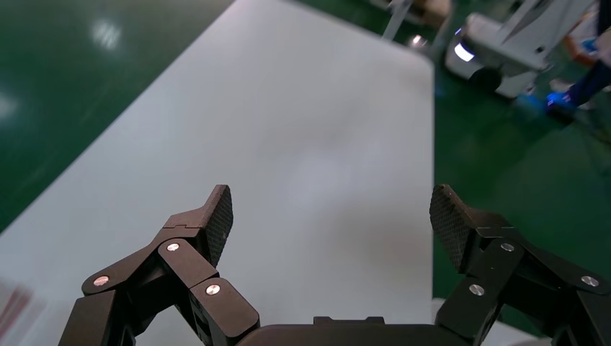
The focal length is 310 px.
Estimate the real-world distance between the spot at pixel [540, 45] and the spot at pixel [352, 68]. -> 171.2 centimetres
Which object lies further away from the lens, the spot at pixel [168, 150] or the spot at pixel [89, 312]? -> the spot at pixel [168, 150]
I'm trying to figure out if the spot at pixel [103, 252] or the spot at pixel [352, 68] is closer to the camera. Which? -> the spot at pixel [103, 252]
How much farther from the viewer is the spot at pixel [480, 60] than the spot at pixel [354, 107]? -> 129.0 centimetres
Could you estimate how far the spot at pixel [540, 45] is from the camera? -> 181.4 centimetres
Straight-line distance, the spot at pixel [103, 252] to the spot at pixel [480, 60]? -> 225.7 centimetres
